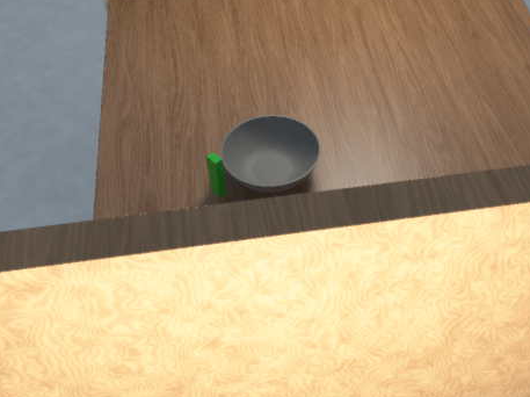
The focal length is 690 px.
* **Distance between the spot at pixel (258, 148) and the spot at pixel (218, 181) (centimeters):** 10.5
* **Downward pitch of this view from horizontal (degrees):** 49
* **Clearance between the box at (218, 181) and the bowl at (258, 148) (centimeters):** 0.5
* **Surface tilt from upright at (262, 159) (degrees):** 88
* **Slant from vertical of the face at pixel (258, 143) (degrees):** 47
